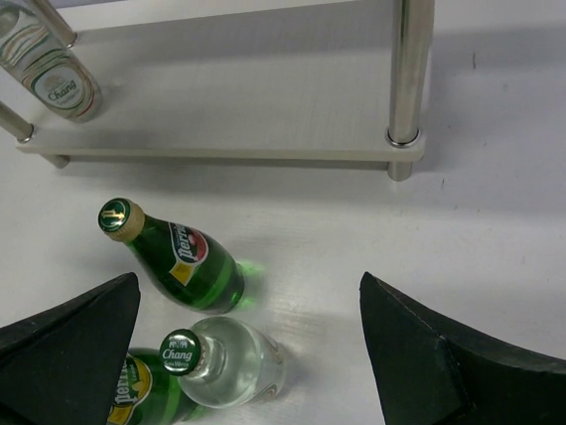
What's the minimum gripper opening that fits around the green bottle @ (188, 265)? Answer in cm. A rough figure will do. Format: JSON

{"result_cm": 5}

